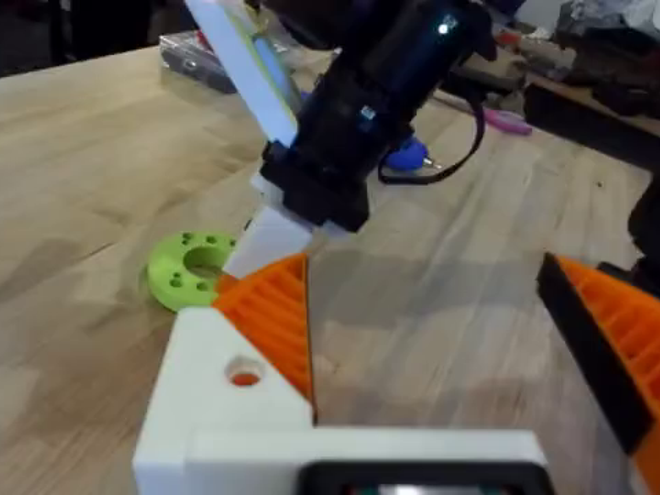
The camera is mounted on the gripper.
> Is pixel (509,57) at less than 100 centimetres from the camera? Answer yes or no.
No
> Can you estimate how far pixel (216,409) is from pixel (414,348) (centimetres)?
Going straight from pixel (414,348) to pixel (216,409) covers 31.7 centimetres.
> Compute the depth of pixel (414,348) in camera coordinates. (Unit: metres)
Along the camera's viewing axis, pixel (414,348) is 0.400 metres out.
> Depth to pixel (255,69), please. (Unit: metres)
In camera coordinates, pixel (255,69) has a depth of 0.258 metres.
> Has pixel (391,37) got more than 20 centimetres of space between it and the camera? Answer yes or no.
Yes
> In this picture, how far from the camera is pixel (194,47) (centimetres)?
The estimated depth of pixel (194,47) from the camera is 71.4 centimetres.
